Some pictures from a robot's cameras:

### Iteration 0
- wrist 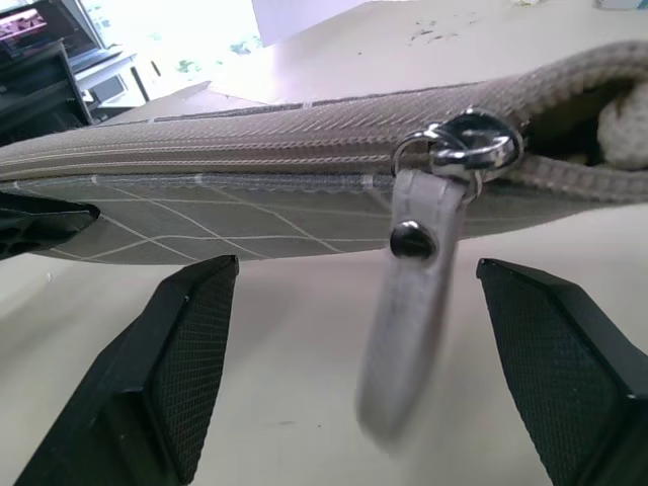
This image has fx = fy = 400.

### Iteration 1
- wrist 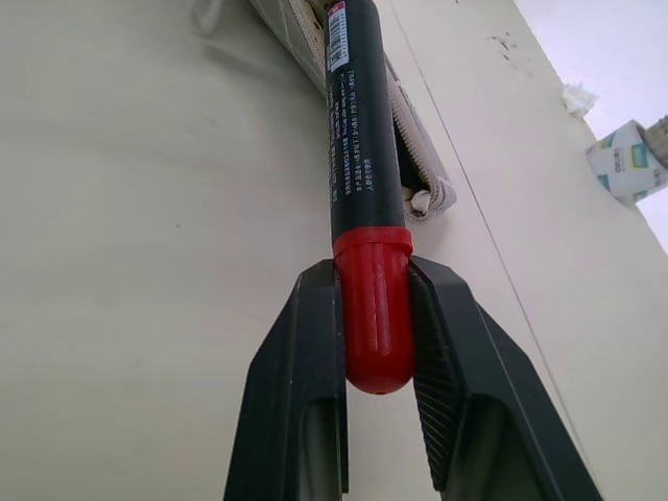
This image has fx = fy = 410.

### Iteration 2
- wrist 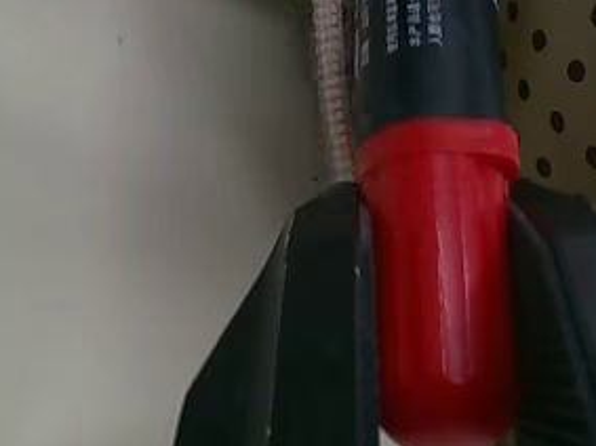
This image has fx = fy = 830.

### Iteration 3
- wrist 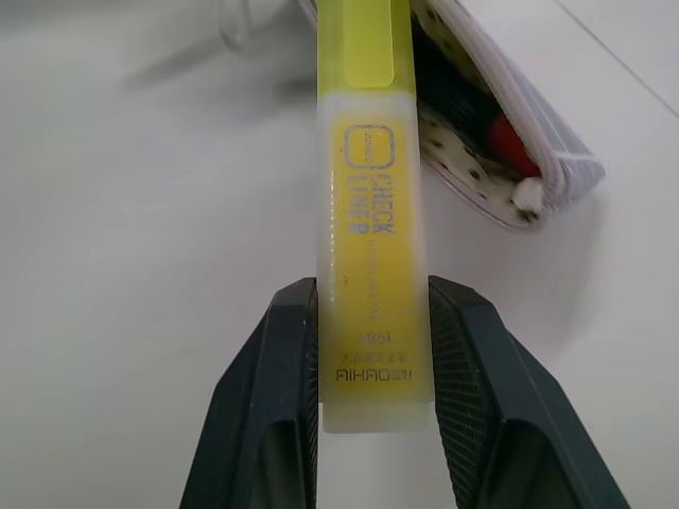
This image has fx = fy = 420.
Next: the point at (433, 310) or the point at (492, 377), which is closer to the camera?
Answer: The point at (492, 377) is the nearer one.
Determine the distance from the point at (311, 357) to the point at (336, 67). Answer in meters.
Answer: Around 0.071 metres.
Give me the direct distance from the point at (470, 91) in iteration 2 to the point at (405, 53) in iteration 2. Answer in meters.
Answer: Around 0.010 metres, point to point.
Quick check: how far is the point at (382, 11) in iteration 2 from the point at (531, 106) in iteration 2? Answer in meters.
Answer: Somewhere around 0.038 metres.
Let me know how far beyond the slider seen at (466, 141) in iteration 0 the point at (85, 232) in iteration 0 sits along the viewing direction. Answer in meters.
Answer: About 0.095 metres.
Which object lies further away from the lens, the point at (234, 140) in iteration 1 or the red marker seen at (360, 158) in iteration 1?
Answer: The point at (234, 140) in iteration 1, it's more distant.
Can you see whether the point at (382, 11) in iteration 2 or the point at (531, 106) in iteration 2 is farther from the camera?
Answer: The point at (531, 106) in iteration 2, I'd say.
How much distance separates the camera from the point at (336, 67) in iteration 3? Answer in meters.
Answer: 0.103 metres from the camera.
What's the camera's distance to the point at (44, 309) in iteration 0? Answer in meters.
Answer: Depth: 0.257 metres.
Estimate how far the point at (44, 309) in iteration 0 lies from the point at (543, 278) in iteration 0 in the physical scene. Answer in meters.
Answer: It's about 0.287 metres.
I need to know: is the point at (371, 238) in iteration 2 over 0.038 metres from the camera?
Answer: Yes.
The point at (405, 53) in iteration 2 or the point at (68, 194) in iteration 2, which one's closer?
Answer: Should be the point at (405, 53) in iteration 2.
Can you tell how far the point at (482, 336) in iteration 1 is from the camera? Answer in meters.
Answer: 0.067 metres or so.
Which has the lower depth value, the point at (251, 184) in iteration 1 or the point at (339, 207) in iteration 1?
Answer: The point at (339, 207) in iteration 1 is closer.
